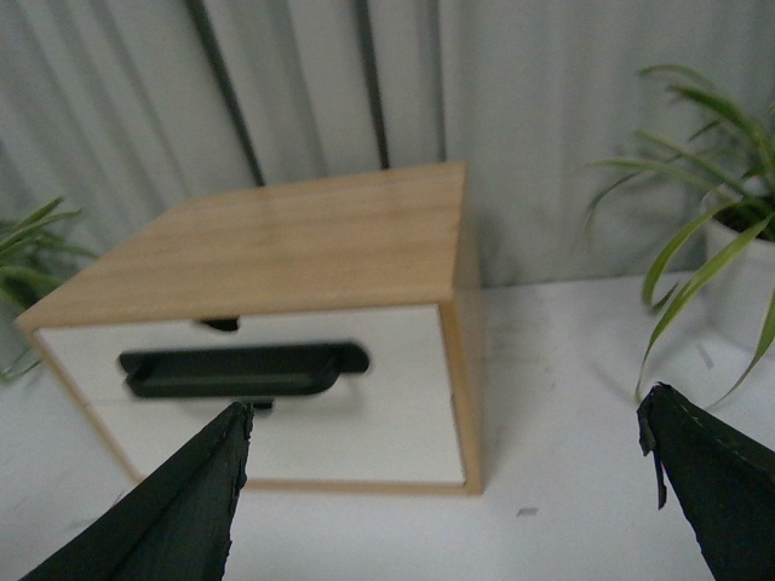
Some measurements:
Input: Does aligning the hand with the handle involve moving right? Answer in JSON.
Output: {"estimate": false}
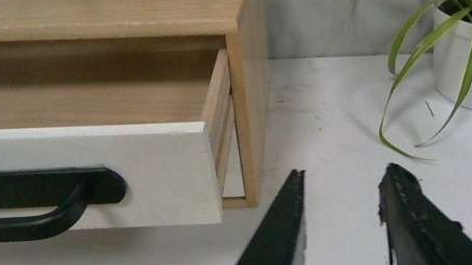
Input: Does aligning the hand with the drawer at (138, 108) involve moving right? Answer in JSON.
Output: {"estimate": false}
